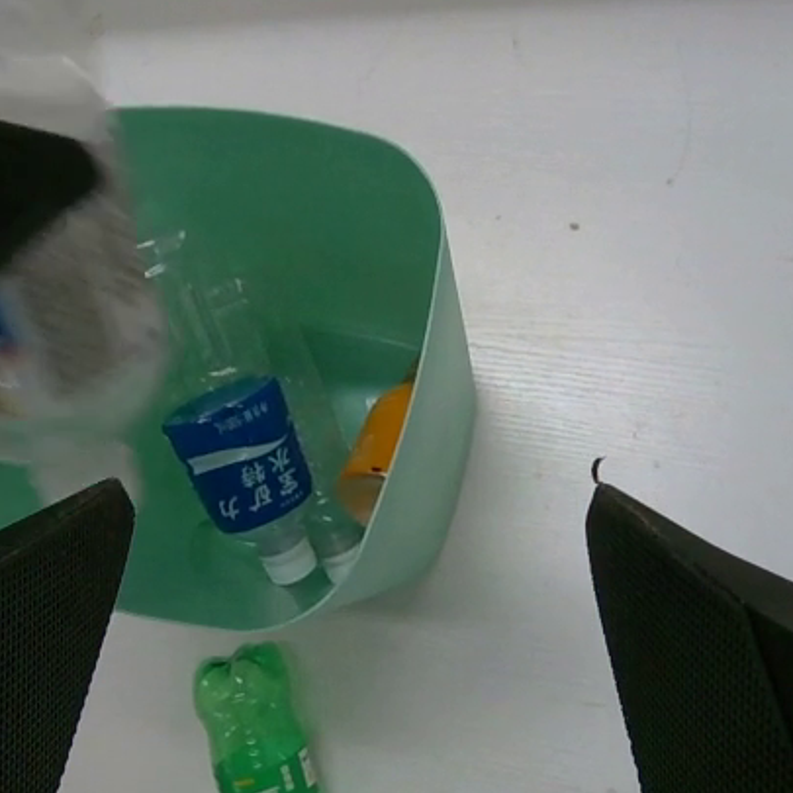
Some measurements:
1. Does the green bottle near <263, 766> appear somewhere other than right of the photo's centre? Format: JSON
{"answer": "yes"}
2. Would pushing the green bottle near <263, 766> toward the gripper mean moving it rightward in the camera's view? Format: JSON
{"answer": "yes"}
